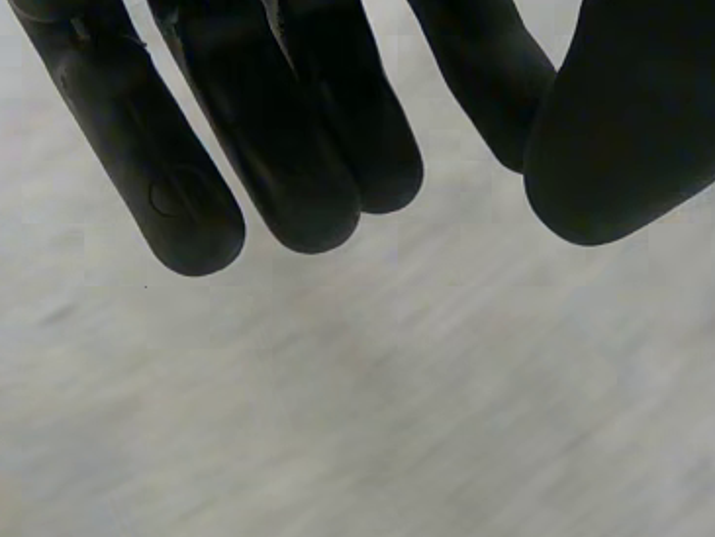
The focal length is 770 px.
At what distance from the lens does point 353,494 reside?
22.10 inches

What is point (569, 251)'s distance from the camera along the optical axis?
66.5 cm

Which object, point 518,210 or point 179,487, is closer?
point 179,487

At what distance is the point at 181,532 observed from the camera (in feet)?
1.74

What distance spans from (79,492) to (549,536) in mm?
341

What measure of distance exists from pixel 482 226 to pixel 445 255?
0.149ft

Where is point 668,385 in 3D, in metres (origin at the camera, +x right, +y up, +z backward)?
(0.266, -0.100, -0.643)

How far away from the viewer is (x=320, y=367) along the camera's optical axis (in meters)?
0.59

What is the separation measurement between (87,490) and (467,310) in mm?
312

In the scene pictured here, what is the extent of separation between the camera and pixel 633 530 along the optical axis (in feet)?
1.95

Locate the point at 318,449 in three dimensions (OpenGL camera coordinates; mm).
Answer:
(-28, -133, -567)

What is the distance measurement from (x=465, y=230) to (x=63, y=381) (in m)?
0.33

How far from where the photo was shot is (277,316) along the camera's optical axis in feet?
1.95

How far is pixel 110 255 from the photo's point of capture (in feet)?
1.92

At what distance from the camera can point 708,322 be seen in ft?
2.20

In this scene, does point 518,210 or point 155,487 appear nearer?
point 155,487

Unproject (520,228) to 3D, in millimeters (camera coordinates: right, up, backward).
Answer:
(142, 35, -663)

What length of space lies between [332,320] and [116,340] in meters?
0.16

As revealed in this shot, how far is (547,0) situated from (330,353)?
42.7 cm

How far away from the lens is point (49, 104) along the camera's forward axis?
615 mm
